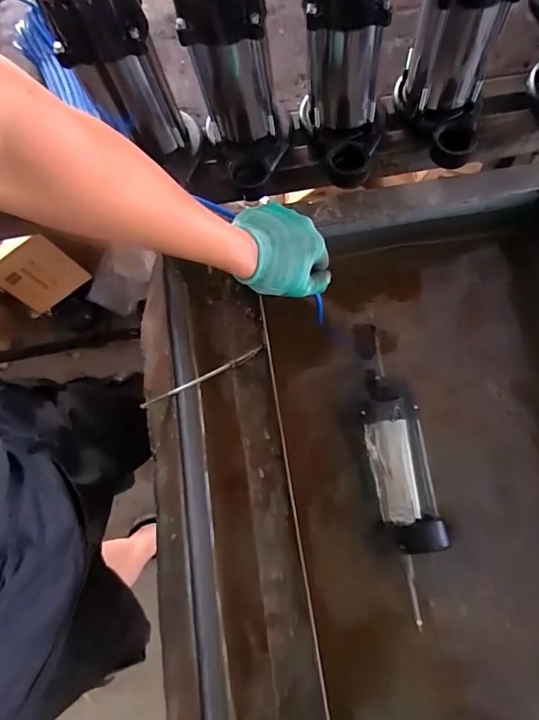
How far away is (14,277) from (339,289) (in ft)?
3.05

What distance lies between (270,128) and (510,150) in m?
0.35

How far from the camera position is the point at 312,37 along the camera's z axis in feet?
1.40

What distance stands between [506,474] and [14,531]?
21.64 inches

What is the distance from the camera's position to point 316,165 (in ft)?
1.89

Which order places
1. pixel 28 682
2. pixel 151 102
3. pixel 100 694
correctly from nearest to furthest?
pixel 28 682, pixel 151 102, pixel 100 694

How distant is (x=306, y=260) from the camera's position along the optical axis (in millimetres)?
465

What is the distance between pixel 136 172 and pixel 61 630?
1.358ft

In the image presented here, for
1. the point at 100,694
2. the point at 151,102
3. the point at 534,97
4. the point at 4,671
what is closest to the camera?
the point at 4,671

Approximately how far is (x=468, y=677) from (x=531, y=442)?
0.37 meters

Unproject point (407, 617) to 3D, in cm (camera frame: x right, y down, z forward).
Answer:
(17.5, 31.8, 52.3)

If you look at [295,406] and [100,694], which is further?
[100,694]

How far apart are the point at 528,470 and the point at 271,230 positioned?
1.489ft

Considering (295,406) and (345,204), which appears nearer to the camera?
(345,204)

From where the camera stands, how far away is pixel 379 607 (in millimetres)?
536

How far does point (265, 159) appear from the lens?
0.52 meters

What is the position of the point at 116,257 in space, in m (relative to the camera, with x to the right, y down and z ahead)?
(-0.473, -0.331, 1.398)

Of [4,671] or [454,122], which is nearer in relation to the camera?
[4,671]

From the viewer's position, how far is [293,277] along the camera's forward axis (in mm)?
466

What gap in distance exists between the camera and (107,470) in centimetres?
57.9

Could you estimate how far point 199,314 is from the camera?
0.65m

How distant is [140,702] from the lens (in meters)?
1.05

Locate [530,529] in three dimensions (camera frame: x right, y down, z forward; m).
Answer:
(0.339, 0.217, 0.521)
